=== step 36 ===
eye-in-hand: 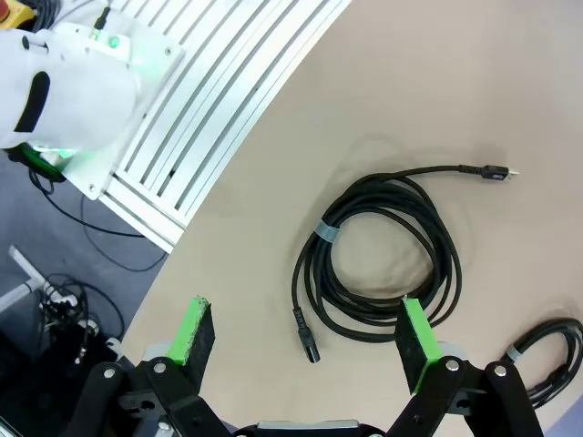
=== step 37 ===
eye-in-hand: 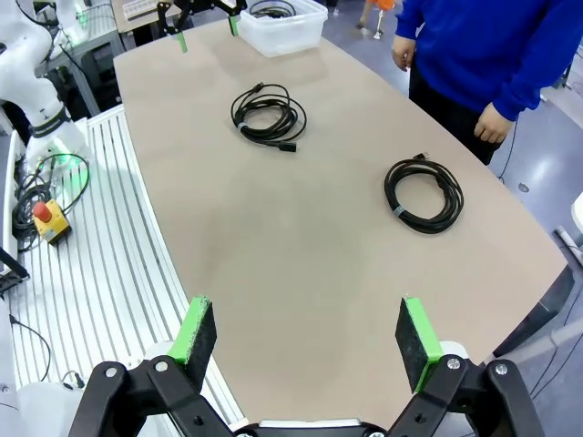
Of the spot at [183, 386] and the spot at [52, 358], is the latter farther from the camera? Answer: Yes.
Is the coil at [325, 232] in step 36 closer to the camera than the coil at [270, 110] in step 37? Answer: Yes.
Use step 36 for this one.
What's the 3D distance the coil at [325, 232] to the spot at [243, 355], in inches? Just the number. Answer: 5.9
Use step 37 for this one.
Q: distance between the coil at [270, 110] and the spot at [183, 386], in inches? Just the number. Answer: 25.7
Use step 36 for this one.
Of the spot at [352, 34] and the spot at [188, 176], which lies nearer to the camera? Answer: spot at [352, 34]
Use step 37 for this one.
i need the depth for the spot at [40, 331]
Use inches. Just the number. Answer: 21.1
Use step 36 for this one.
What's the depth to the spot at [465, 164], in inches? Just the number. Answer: 9.7
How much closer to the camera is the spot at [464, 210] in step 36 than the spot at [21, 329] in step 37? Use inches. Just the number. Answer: 11.0
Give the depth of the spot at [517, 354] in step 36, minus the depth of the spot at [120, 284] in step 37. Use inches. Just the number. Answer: -13.1
